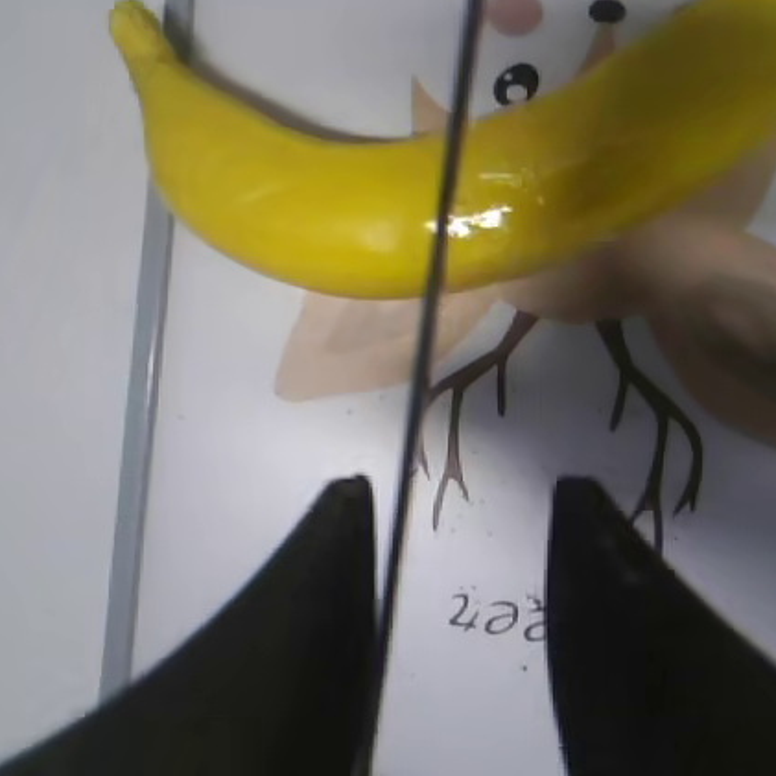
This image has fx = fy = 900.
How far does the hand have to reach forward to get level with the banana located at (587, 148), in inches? 3.0 in
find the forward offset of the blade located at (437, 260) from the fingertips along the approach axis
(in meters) 0.078 m
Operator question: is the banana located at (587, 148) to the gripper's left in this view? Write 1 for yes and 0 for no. 0
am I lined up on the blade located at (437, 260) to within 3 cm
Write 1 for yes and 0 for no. 1
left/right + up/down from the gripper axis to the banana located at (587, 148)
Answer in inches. right: 1.0 in, up: 1.5 in
